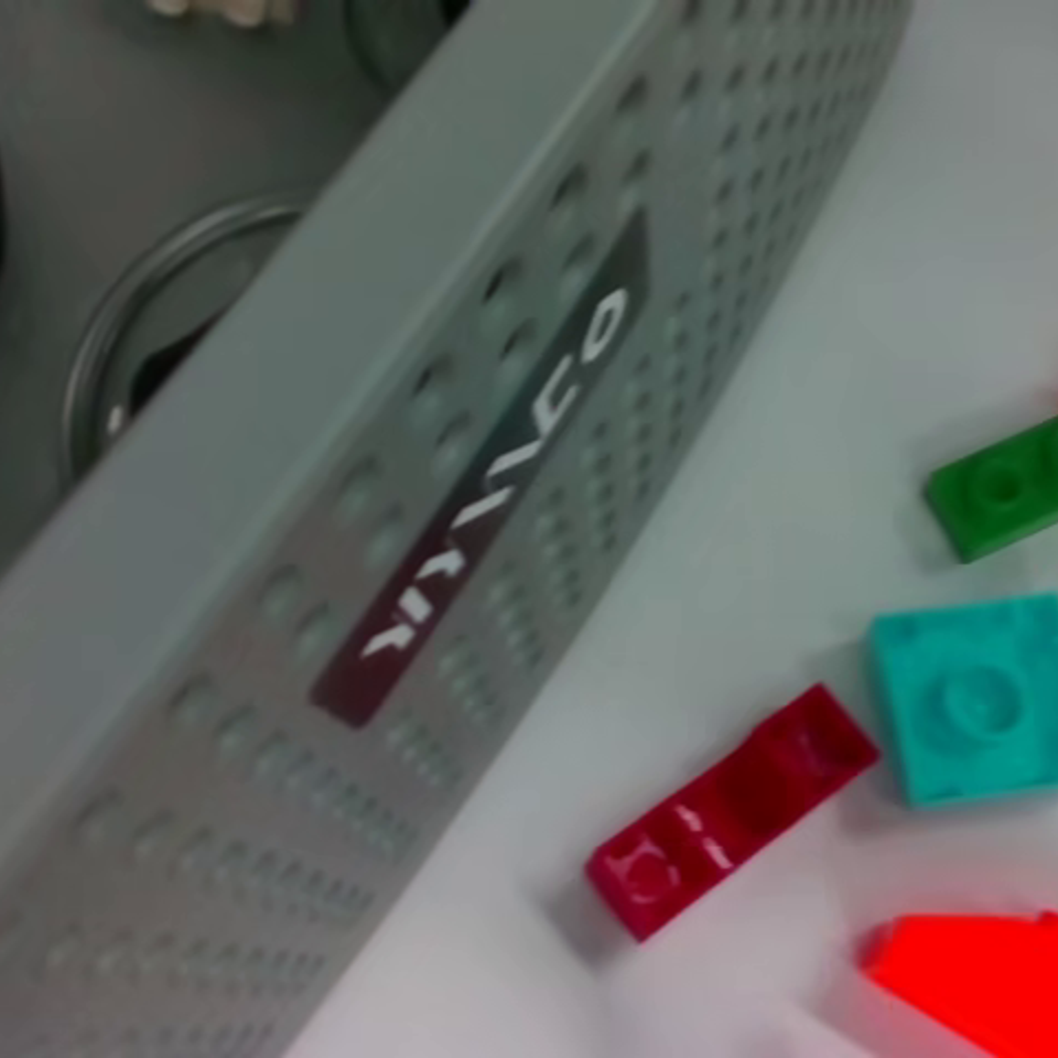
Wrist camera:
**Question:** Given that the dark red block near <810, 748> won't move, must the teal block near <979, 684> go left or right to reach it?
**Answer:** left

**Question:** Estimate the width of the dark red block near <810, 748>: is it below 1 inch? Answer yes or no.
**Answer:** yes

**Question:** Judging by the image, which way, down or up, should the dark red block near <810, 748> go to reach the small red block near <1019, 986>?
**Answer:** down

**Question:** Which vertical direction in the frame gets the teal block near <979, 684> over to the small red block near <1019, 986>?
**Answer:** down

